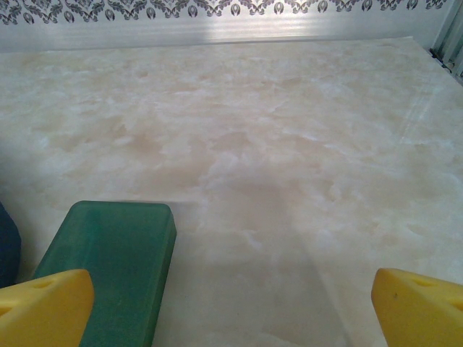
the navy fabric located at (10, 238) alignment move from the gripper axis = 14.7 centimetres left and 4.6 centimetres down
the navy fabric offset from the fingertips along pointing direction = 8.2 centimetres
